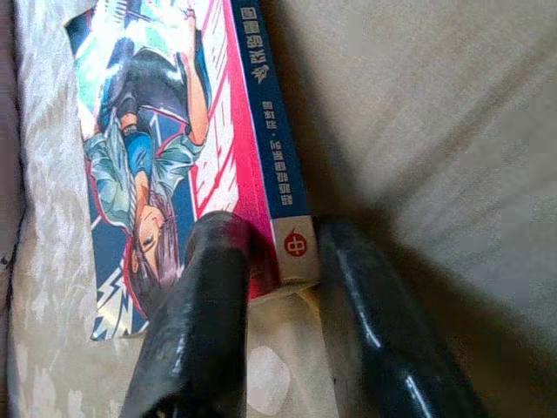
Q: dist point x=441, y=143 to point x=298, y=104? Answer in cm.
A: Approx. 4.5 centimeters
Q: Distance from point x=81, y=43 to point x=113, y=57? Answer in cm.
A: Approx. 4.6 centimeters
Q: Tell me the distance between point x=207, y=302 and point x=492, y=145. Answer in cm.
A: Approx. 6.3 centimeters
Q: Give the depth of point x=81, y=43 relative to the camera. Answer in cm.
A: Approx. 21.7 centimeters
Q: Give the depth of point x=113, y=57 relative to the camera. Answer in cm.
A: Approx. 19.0 centimeters
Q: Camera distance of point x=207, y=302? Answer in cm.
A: Approx. 6.1 centimeters
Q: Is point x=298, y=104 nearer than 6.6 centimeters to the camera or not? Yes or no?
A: No
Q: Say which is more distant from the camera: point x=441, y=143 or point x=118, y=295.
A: Point x=118, y=295
